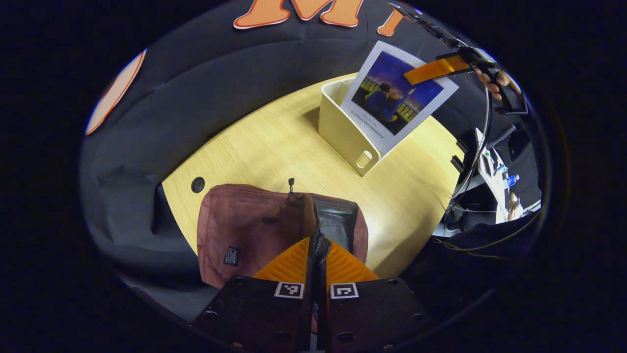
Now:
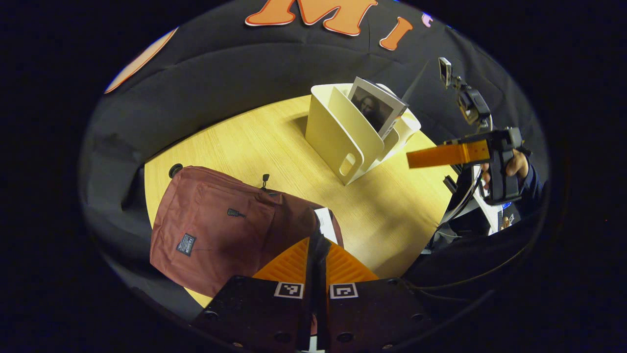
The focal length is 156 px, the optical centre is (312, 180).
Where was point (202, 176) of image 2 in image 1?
[231, 193]
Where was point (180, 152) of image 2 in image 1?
[196, 164]
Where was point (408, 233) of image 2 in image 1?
[420, 215]
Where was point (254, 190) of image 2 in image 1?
[282, 196]
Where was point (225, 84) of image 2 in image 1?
[227, 92]
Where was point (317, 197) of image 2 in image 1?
[338, 191]
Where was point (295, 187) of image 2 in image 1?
[318, 184]
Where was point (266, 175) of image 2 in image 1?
[291, 179]
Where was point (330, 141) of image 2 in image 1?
[346, 139]
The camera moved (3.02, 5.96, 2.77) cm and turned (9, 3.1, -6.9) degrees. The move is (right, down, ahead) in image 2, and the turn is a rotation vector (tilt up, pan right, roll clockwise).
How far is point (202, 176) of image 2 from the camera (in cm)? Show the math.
In image 1: (231, 193)
Lens distortion: too large to triangulate
Depth by eye ≈ 25.0 cm
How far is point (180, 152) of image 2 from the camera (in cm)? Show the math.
In image 1: (196, 164)
Lens distortion: too large to triangulate
Depth by eye ≈ 37.6 cm
